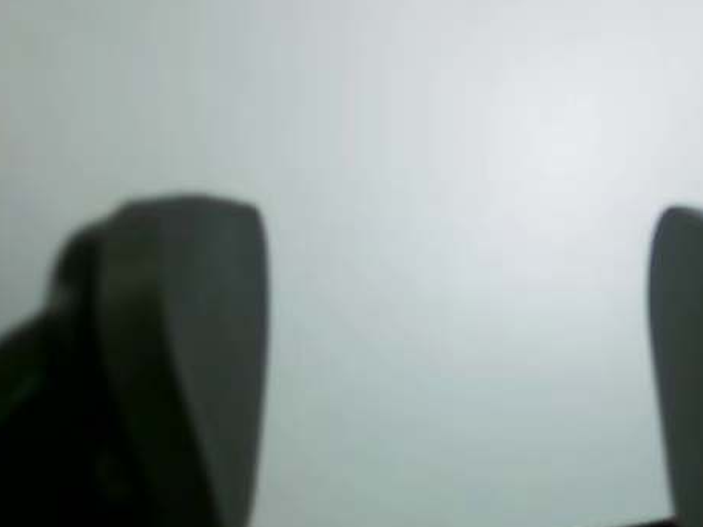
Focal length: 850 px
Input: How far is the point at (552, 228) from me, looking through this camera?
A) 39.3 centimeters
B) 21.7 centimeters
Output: B)
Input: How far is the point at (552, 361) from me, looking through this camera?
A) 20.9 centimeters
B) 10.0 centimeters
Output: A)
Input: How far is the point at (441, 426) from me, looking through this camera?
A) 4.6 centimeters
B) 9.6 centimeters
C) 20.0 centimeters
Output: C)
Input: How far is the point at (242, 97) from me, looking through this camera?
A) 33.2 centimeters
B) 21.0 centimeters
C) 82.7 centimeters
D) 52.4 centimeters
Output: B)
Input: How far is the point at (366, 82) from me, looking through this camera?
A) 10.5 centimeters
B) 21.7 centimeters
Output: B)
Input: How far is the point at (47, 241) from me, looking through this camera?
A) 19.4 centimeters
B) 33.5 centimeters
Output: A)
